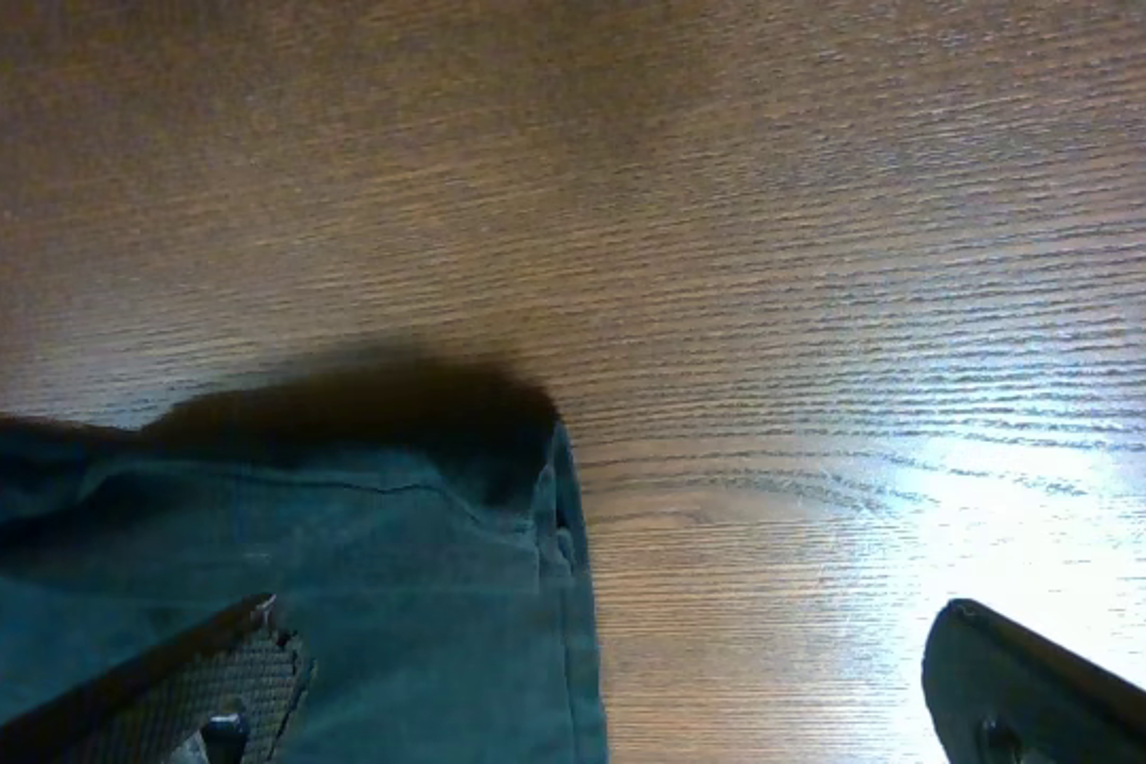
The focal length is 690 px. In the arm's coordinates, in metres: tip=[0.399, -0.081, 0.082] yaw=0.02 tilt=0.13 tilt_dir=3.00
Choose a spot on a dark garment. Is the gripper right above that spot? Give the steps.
Dark garment: pixel (113, 533)
Where the gripper would land: (655, 376)
Gap right in the image ≈ -0.175 m
Gap up in the image ≈ -0.066 m
Image right, in the arm's axes = (cos(yaw), sin(yaw)) = (cos(0.02), sin(0.02)) = (1.000, 0.020)
Image up, in the arm's axes = (-sin(yaw), cos(yaw)) = (-0.020, 1.000)
Move = gap right × image right + gap up × image up = -0.175 × (1.000, 0.020) + (-0.066) × (-0.020, 1.000) = (-0.174, -0.070) m
Target = tip + move = (0.399, -0.081) + (-0.174, -0.070) = (0.225, -0.151) m
Length of the move = √((-0.174)² + (-0.070)²) = 0.188 m
Lined up (within 0.02 m)? 0.188 ≥ 0.02, so no
